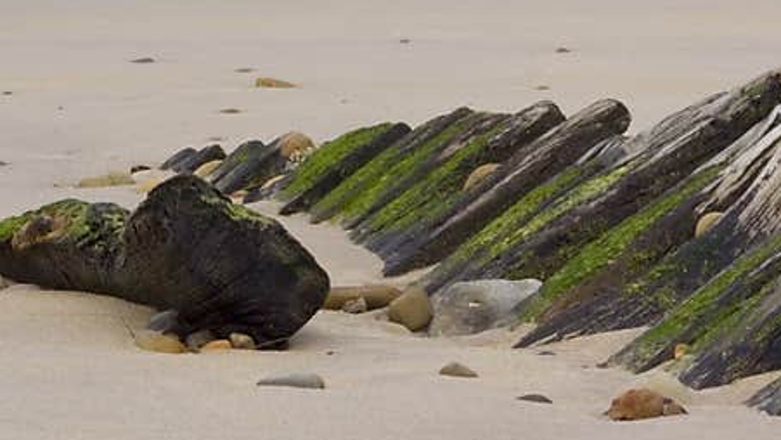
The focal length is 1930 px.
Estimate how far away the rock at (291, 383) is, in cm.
498.8
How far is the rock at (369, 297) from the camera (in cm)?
664.8
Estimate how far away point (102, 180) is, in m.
8.734
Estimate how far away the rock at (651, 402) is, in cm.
482.0
